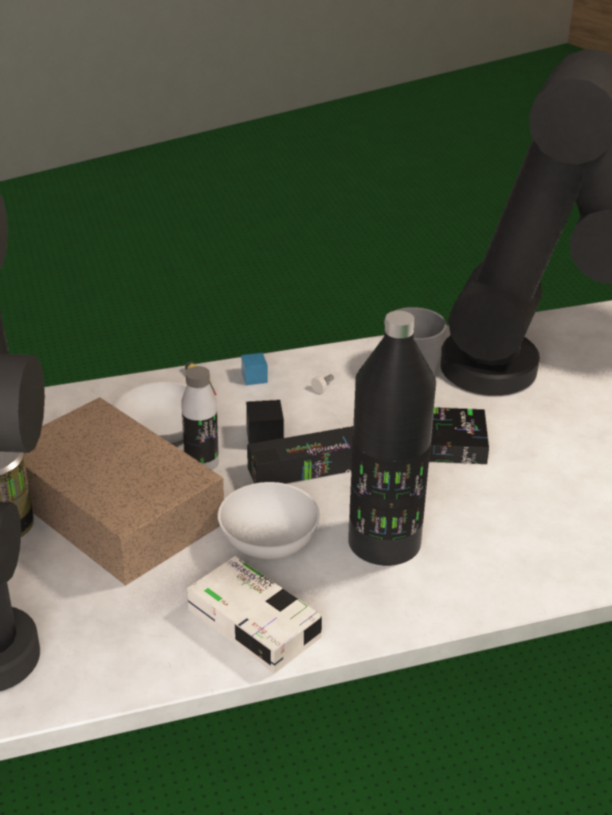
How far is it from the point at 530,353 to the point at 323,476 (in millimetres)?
390

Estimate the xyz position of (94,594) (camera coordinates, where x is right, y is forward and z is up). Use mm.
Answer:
(-239, 1326, -212)

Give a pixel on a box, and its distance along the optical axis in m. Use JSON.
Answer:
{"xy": [119, 489], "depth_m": 1.365}

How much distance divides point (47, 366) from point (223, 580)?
5.549ft

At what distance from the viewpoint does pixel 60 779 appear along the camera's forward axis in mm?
1885

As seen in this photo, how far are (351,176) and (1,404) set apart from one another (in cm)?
304.7

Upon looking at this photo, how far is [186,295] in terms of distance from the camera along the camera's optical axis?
3.17 metres

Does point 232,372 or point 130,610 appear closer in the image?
point 130,610

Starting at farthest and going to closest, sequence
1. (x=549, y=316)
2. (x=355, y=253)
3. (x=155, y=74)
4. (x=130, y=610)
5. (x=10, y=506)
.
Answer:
(x=155, y=74), (x=355, y=253), (x=549, y=316), (x=130, y=610), (x=10, y=506)

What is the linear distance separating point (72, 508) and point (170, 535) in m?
0.12

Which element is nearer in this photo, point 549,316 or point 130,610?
point 130,610

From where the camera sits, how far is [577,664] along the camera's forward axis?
2101mm

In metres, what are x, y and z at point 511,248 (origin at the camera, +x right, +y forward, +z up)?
(0.272, 1.555, 0.211)

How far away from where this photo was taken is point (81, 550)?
1.38 metres

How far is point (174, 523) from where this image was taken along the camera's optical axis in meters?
1.36

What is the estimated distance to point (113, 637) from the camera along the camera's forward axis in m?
1.27

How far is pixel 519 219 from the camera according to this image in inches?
60.22

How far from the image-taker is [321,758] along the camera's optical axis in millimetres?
1926
